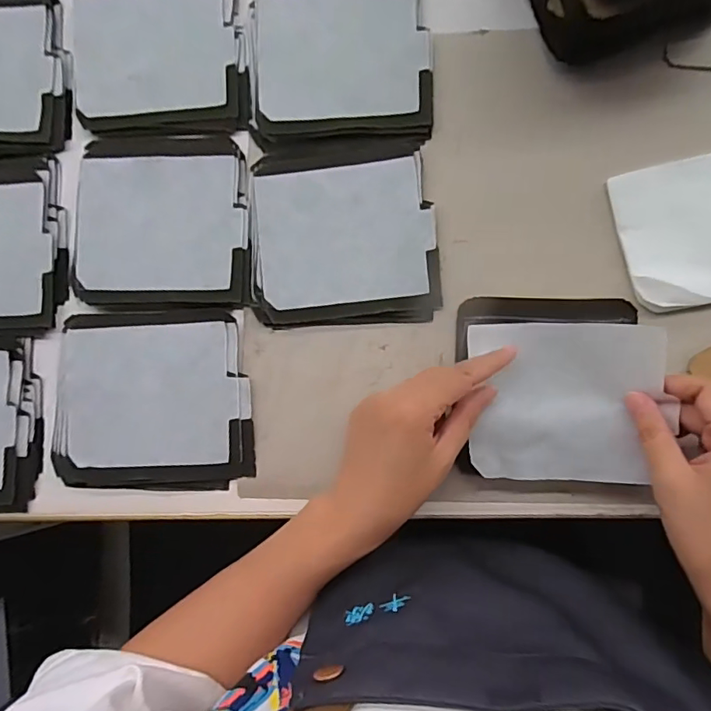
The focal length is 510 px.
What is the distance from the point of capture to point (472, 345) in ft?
1.150

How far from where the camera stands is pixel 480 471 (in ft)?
1.124

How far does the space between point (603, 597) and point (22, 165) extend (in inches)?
21.46

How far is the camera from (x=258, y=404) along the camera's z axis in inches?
15.38

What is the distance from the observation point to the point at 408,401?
30.3cm

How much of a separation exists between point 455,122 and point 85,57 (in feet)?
1.019

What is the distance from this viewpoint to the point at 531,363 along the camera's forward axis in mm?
337

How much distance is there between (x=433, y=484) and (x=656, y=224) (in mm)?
251

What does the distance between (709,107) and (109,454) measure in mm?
519

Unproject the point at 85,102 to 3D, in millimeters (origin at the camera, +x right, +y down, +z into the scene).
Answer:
(-218, -205, 447)

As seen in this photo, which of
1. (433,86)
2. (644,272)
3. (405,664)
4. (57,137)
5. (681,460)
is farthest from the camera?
(57,137)

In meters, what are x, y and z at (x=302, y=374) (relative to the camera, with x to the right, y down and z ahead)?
(-0.039, 0.016, 0.393)

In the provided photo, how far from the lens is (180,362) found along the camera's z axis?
0.399 m

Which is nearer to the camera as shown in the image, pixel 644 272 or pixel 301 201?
pixel 644 272

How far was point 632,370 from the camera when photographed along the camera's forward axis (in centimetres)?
31.5

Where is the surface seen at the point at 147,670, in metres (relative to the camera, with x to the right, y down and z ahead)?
(-0.110, 0.168, 0.266)

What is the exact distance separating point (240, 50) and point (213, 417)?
11.56 inches

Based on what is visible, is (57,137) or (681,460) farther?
(57,137)

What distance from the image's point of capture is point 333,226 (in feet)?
1.314

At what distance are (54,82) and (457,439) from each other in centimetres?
43.9

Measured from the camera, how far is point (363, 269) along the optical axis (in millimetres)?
394

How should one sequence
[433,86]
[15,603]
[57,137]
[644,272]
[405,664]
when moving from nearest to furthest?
[405,664] < [644,272] < [433,86] < [57,137] < [15,603]

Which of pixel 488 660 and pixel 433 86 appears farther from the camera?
pixel 433 86
